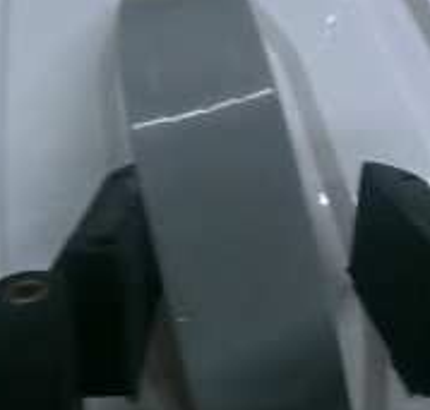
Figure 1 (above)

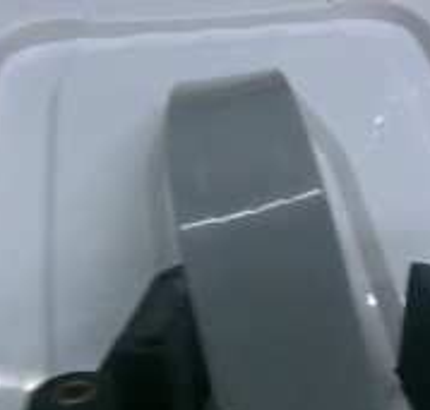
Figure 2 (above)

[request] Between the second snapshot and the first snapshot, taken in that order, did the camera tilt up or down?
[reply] Down.
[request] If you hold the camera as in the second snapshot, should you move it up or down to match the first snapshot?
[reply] Down.
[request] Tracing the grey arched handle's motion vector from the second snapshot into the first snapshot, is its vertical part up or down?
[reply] Up.
